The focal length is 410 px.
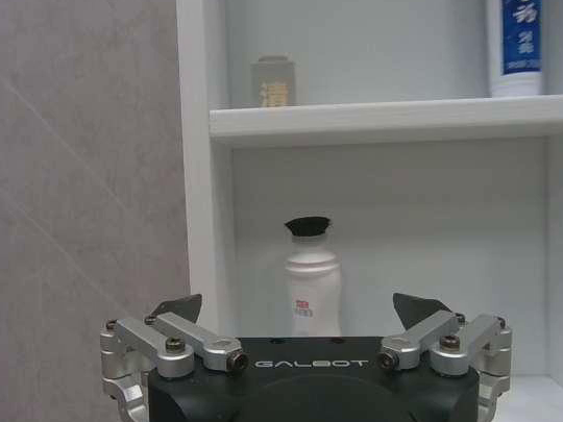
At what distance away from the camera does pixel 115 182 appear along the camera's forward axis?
1.214 ft

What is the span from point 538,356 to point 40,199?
46.8 centimetres

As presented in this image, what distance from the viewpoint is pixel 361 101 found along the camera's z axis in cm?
34.7

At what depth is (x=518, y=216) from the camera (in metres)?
0.35

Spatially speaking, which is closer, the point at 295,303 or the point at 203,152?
the point at 203,152

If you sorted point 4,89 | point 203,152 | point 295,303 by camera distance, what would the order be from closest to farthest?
point 203,152, point 295,303, point 4,89

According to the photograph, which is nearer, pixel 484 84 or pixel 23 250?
pixel 484 84

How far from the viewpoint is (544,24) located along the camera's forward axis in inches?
13.21

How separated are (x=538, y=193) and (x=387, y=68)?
16.6 cm

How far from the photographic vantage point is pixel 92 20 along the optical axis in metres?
0.36

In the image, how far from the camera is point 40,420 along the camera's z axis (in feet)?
1.28

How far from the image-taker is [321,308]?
294 mm

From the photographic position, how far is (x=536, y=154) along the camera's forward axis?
345 millimetres

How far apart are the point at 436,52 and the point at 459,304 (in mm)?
217

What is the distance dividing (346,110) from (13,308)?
1.171 ft

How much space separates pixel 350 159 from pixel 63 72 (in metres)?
0.27

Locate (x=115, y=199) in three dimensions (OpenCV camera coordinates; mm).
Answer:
(-151, -11, 371)

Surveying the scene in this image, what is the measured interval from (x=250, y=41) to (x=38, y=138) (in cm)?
21.3

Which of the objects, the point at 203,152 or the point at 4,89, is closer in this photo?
the point at 203,152

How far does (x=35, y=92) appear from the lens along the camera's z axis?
0.37 meters

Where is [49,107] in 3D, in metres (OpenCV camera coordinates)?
(-0.211, -0.094, 0.369)

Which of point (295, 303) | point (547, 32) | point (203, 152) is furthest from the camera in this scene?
point (547, 32)

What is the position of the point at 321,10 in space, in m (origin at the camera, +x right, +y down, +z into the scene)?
(0.034, -0.169, 0.343)
